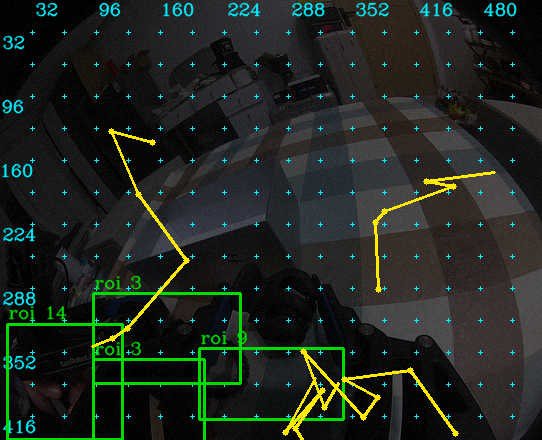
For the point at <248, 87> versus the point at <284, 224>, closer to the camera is the point at <284, 224>.
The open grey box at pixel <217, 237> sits 5.6 in from the camera.
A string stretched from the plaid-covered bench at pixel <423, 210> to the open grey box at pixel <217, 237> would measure 7.0 in.
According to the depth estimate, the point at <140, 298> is 6.9 in from the camera.
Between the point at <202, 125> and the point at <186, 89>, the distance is 21.5 in.
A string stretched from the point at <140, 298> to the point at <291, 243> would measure 6.5 in.
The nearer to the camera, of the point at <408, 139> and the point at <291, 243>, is the point at <291, 243>.
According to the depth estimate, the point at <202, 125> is 74.3 in from the camera.
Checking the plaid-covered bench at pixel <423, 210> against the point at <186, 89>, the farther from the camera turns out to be the point at <186, 89>.
